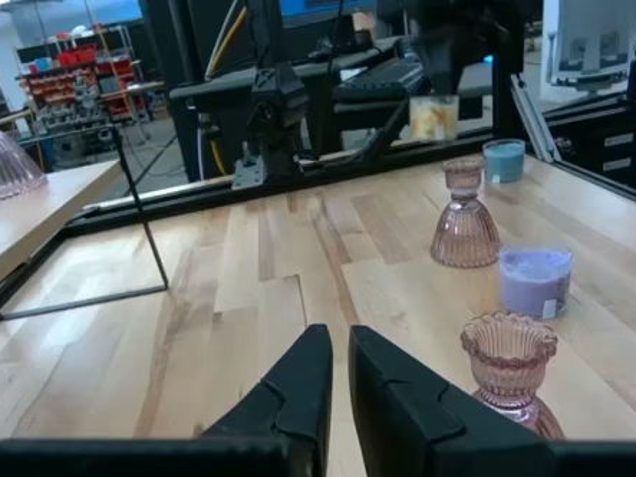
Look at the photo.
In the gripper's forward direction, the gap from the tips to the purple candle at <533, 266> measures 21.9 centimeters.
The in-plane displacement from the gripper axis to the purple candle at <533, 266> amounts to 16.0 centimeters to the right and 6.2 centimeters down.
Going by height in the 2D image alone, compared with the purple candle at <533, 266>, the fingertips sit lower.
